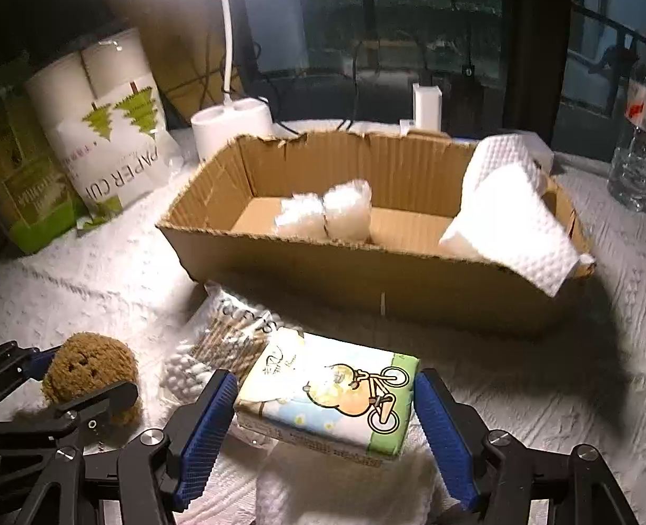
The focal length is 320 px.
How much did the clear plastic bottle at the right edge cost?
The photo doesn't show a price, so I can't tell what the bottle cost.
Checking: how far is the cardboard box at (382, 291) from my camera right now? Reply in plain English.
17.4 centimetres.
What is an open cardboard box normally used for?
It is normally used for holding, storing or carrying things.
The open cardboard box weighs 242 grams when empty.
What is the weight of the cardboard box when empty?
242 grams
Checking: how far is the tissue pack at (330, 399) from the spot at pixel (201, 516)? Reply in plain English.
Estimated: 10.8 centimetres.
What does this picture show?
Black gripper jaws with blue pads are on either side of a small cartoon-printed packet, on a table with an open cardboard box, white paper rolls and other small items.
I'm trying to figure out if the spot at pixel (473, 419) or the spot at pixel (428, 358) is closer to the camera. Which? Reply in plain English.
The spot at pixel (473, 419) is nearer.
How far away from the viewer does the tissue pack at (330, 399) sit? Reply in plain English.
10.7 centimetres from the camera.
